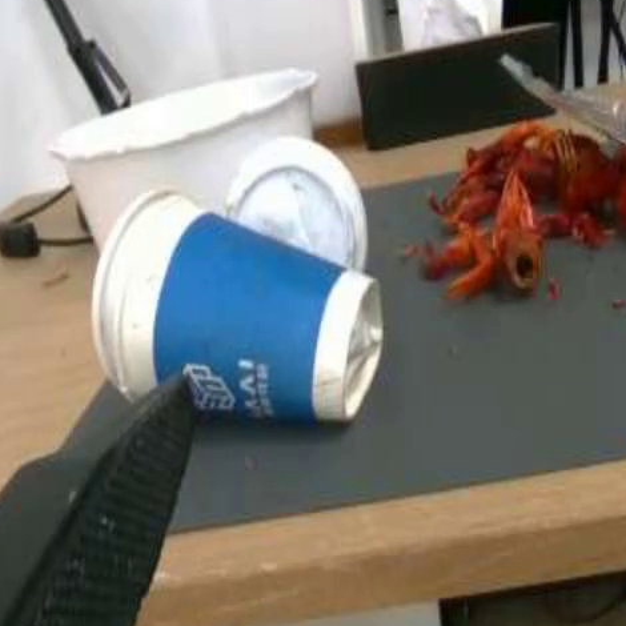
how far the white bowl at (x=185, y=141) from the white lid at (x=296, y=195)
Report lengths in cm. Approximately 13.5 cm.
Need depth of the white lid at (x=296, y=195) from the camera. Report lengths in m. Maybe 0.373 m.
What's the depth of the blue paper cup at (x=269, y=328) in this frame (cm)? Maybe 30.3 cm.
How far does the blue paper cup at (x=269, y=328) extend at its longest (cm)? Looks like 14.2 cm.
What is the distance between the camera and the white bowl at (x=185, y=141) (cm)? I'd estimate 46.1 cm.
